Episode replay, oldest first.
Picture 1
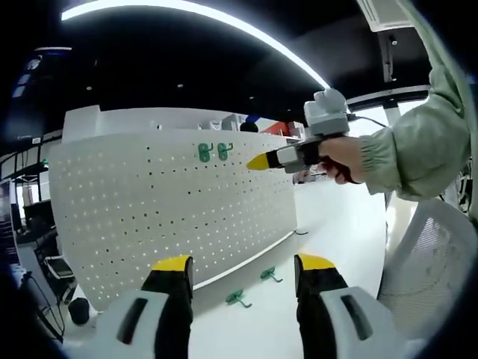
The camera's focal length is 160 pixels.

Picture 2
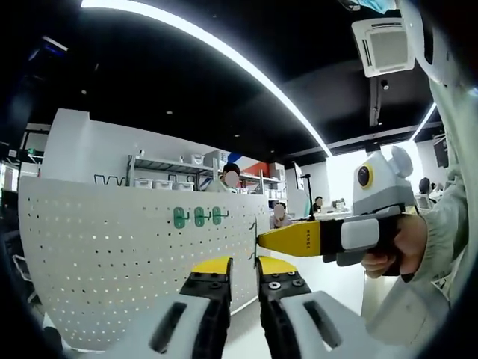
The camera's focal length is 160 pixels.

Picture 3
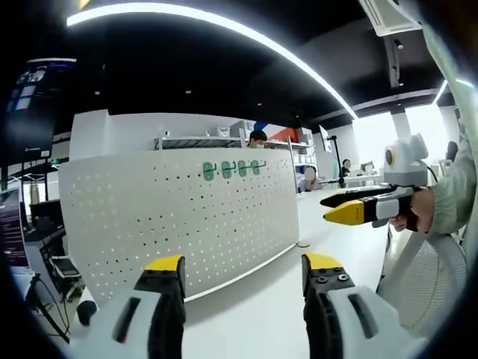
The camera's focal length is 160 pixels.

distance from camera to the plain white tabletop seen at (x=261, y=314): 24 centimeters.
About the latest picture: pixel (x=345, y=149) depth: 459 centimeters.
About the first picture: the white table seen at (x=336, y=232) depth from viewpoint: 47 centimeters.
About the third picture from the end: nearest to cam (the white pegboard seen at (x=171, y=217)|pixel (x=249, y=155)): The white pegboard seen at (x=171, y=217).
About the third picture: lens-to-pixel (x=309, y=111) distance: 394 centimeters.
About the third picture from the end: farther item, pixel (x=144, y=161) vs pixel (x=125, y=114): Pixel (x=125, y=114).
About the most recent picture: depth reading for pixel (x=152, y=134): 243 centimeters.
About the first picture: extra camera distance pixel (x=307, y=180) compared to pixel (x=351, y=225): 180 centimeters.
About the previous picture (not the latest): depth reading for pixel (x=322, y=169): 526 centimeters.
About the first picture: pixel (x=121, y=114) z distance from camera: 199 centimeters.
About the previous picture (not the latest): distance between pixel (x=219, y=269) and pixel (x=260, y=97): 281 centimeters.
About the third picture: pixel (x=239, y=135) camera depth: 305 centimeters.
